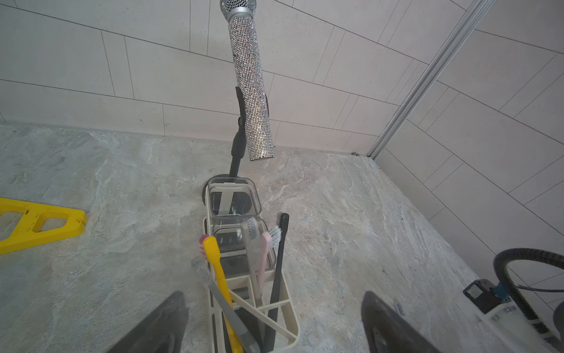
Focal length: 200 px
* **pixel (96, 83) or the toothbrush holder @ (292, 310) farther away:** pixel (96, 83)
* **pixel (206, 239) depth estimate (millimetres):** 176
* **distance camera to pixel (475, 300) (millimetres):** 280
* **pixel (314, 146) z distance from camera (millimetres):** 717
* **deeper of pixel (435, 165) and pixel (181, 312):** pixel (435, 165)
* **spatial distance pixel (419, 76) to pixel (96, 83) (millimetres):** 894
* **pixel (419, 76) depth estimate (millimetres):** 646
